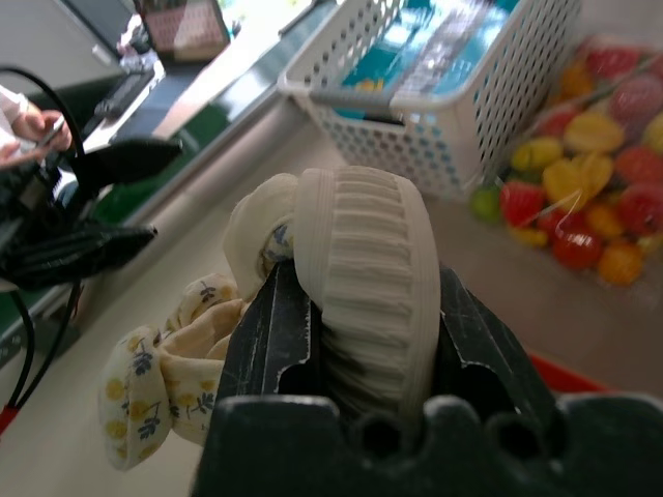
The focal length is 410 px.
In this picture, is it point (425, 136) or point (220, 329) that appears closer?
point (220, 329)

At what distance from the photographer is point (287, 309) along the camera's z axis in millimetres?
67

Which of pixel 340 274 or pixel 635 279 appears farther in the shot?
pixel 635 279

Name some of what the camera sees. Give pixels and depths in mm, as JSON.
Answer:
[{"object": "ribbed sole", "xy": [363, 269], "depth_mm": 64}]

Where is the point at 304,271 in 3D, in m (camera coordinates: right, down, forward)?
(-0.004, 0.004, 0.069)

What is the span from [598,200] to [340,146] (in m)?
0.22

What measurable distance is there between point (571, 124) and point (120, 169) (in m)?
0.29

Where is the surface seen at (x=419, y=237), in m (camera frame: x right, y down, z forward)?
(0.015, -0.002, 0.067)

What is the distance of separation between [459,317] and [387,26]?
1.358ft

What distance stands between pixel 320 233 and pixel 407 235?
0.56 inches

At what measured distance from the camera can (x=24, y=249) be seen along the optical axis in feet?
0.66

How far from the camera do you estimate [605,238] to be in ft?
0.82

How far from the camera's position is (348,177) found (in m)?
0.08

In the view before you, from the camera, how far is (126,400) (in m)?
0.10

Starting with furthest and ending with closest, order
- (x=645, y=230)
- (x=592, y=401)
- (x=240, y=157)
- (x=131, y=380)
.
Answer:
1. (x=240, y=157)
2. (x=645, y=230)
3. (x=131, y=380)
4. (x=592, y=401)

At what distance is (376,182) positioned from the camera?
0.08 metres

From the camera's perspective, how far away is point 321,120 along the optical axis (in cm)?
36.8

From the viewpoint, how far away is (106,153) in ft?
0.81
